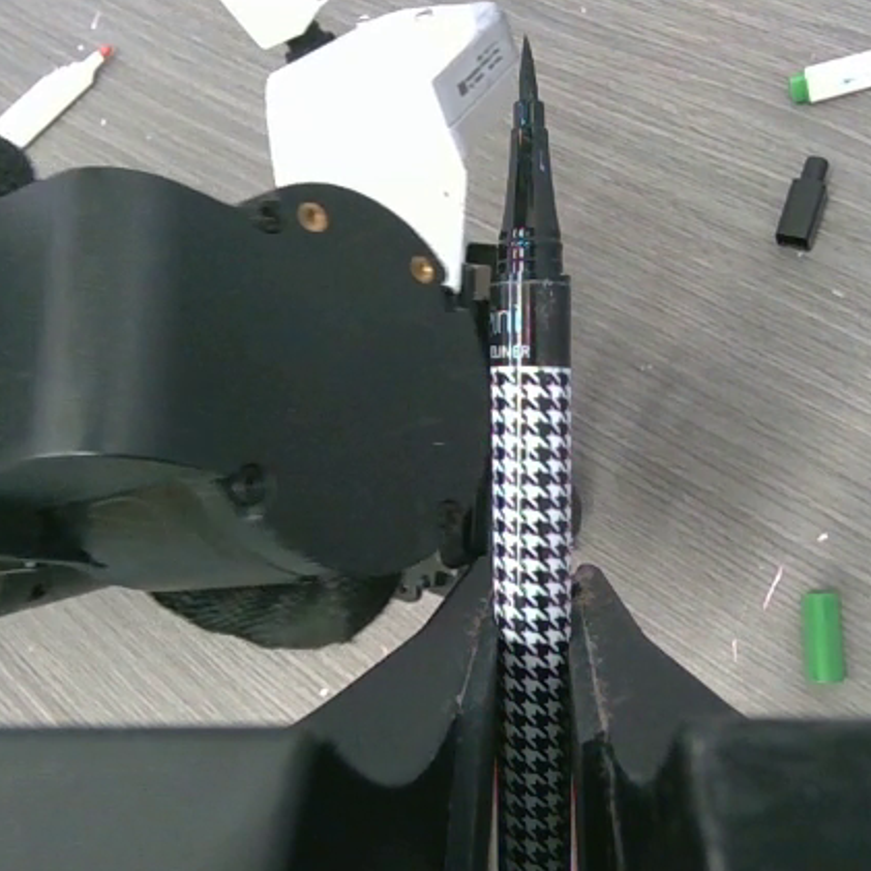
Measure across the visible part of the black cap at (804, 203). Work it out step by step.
Real size ≈ 3.5 cm
Edge pixels: (792, 246), (818, 159)
Size in pixels = √((818 − 792)² + (246 − 159)²) = 91 px
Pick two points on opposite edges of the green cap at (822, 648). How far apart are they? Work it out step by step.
Real size ≈ 3.0 cm
Edge pixels: (817, 593), (826, 683)
Size in pixels = √((826 − 817)² + (683 − 593)²) = 90 px
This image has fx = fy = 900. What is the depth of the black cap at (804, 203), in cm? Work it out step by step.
Depth = focal length × real size / size in pixels = 900 × 3.5 / 91 = 34.6 cm
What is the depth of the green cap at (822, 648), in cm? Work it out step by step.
Depth = focal length × real size / size in pixels = 900 × 3.0 / 90 = 30.0 cm
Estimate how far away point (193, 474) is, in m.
0.107
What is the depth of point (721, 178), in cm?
35.5
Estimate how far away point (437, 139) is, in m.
0.211
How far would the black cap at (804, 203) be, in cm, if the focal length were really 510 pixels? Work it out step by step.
Depth = focal length × real size / size in pixels = 510 × 3.5 / 91 = 19.6 cm
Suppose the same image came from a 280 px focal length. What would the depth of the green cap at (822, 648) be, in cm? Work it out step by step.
Depth = focal length × real size / size in pixels = 280 × 3.0 / 90 = 9.3 cm
